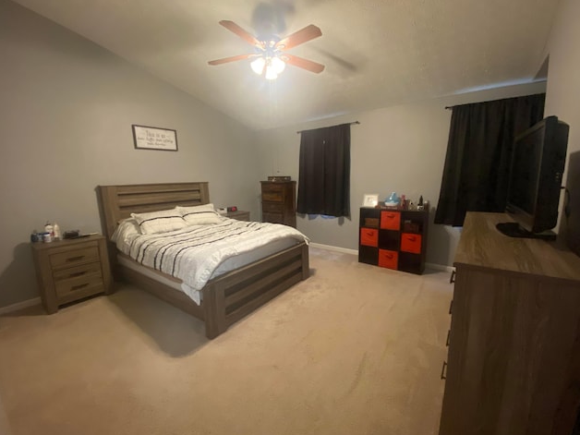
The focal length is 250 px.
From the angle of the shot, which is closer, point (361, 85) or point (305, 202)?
point (361, 85)

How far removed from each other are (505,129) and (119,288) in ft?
16.2

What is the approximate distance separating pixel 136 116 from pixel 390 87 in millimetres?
3376

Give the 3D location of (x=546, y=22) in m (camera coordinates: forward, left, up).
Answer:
(1.91, -1.98, 1.50)

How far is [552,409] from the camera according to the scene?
87cm

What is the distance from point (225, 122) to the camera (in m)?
4.57

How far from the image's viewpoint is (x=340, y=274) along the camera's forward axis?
11.2 feet

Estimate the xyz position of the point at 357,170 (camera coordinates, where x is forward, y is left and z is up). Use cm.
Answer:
(403, -110, 76)

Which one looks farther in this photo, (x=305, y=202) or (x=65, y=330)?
(x=305, y=202)

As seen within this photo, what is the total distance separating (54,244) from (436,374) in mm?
3601

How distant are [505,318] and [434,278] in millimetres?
2620

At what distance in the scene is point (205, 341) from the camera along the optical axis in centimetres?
210

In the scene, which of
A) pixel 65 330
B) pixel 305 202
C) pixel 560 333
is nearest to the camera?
pixel 560 333

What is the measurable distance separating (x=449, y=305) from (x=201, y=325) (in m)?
2.46

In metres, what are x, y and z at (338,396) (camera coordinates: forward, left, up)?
(1.56, -0.30, -1.12)

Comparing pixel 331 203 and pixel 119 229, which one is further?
pixel 331 203

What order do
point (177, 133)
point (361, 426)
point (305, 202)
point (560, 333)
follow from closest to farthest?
point (560, 333)
point (361, 426)
point (177, 133)
point (305, 202)

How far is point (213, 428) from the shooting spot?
4.54 feet

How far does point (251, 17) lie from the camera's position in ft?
7.52

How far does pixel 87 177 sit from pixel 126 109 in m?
1.03

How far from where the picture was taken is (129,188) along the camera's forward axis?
336 cm

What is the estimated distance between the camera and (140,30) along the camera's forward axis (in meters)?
2.70

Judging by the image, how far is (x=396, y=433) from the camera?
133 cm
